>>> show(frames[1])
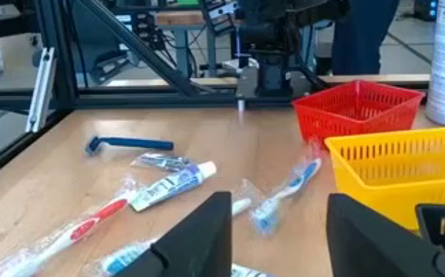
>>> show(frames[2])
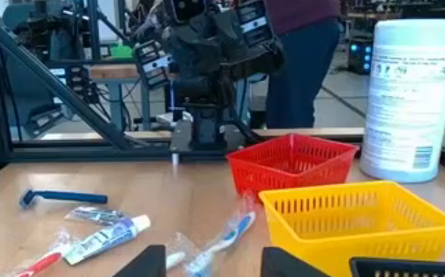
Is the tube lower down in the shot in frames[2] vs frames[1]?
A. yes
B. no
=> A
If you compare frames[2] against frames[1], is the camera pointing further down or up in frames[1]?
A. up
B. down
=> B
